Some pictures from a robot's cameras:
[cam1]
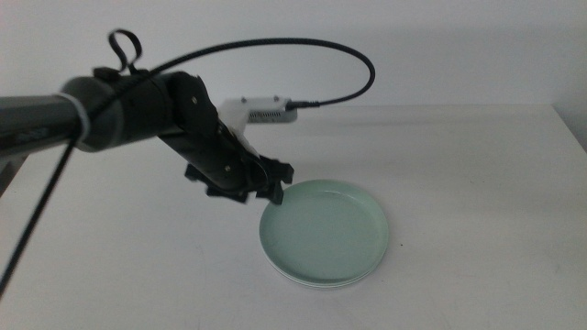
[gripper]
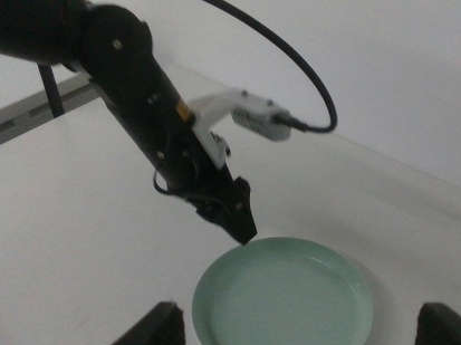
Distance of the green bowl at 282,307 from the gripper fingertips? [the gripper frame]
Around 43.2 centimeters, I'd say.

